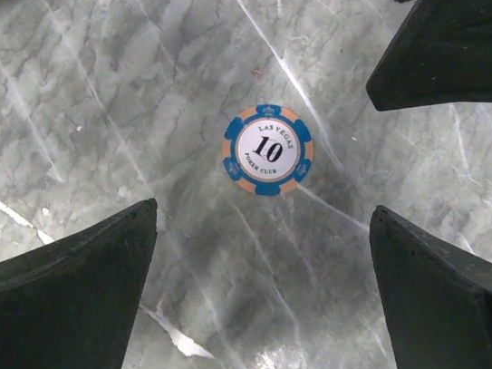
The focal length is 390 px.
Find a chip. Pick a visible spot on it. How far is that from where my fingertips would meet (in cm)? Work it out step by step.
Where the fingertips would meet: at (262, 211), depth ≈ 14.9 cm
Chip: at (266, 150), depth ≈ 17.3 cm
Ahead = object depth - fingertip depth = 17.3 - 14.9 = 2.4 cm
Right of the fingertips ≈ 0.1 cm
Down from the fingertips ≈ -2.4 cm
Distance = sqrt(ahead^2 + right^2 + down^2) = sqrt(2.4^2 + 0.1^2 + (-2.4)^2) = 3.4 cm
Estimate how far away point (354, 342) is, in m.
0.17
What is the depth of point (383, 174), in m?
0.18
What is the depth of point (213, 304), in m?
0.16
